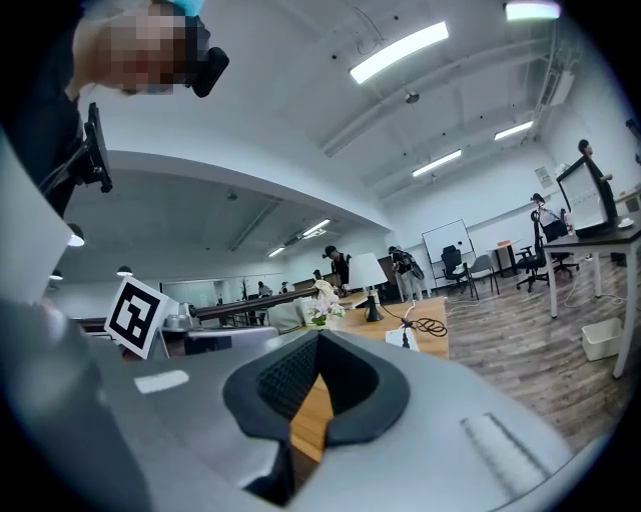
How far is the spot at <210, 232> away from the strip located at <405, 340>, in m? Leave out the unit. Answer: 5.36
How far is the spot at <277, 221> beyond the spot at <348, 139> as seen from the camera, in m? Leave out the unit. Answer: 2.36
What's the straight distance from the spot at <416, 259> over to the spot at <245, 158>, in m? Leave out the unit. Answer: 4.48
